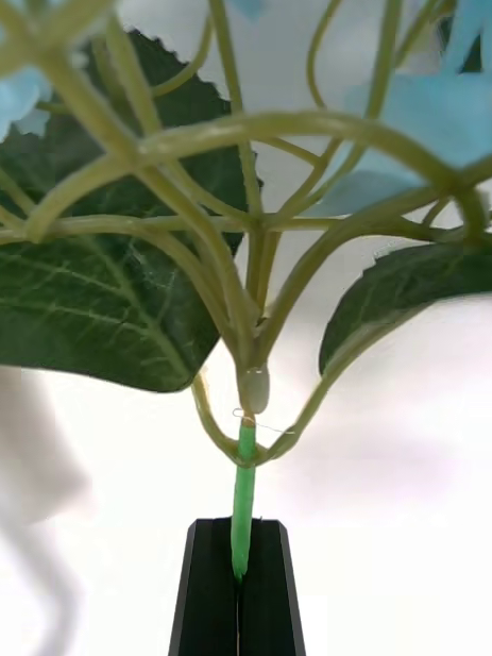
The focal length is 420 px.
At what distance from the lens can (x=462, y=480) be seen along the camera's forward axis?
0.17m

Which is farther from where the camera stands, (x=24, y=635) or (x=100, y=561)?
(x=24, y=635)

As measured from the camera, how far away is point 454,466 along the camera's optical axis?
0.17 meters

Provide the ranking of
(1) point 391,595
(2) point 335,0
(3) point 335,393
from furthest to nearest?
1. (1) point 391,595
2. (3) point 335,393
3. (2) point 335,0

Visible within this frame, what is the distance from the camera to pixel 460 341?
5.65 inches

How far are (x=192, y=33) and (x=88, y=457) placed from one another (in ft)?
0.51

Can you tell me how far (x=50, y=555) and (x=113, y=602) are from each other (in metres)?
0.04

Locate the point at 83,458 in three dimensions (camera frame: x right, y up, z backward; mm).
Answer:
(-68, -55, -173)

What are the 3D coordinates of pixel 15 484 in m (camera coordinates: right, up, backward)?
(-0.101, -0.069, -0.181)

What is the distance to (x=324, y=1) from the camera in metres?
0.10

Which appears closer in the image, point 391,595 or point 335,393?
point 335,393

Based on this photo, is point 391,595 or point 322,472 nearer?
point 322,472

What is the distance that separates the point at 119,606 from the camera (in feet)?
0.72

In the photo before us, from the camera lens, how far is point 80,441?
169 mm

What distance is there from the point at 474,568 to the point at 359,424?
105 mm

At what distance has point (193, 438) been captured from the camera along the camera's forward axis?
0.17 m

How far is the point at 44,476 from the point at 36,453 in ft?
0.04

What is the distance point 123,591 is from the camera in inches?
8.37

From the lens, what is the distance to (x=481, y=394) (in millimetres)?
153

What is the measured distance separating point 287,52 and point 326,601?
0.776ft

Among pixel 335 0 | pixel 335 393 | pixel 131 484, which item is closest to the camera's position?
pixel 335 0

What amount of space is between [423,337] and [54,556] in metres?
0.20

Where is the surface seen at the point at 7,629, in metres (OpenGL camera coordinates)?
(-0.134, -0.170, -0.231)
